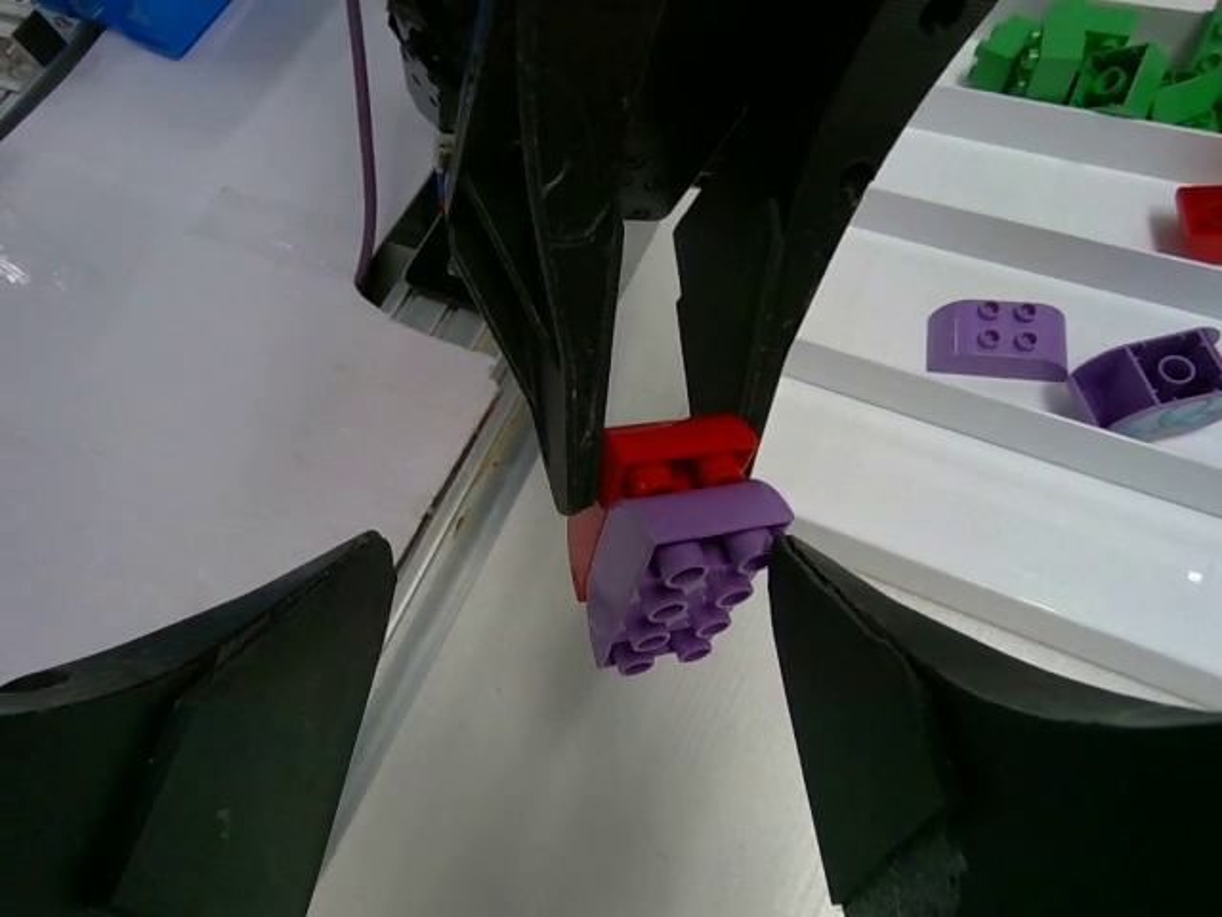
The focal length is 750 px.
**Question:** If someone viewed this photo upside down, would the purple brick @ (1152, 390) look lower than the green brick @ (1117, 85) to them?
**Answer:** no

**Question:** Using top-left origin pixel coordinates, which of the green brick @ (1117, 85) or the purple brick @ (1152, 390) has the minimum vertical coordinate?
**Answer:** the green brick

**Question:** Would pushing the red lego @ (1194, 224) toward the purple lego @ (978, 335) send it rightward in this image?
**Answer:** no

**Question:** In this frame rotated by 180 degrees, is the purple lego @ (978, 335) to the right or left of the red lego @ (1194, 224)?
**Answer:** right

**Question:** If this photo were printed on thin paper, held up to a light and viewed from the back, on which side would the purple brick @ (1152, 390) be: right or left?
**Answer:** left

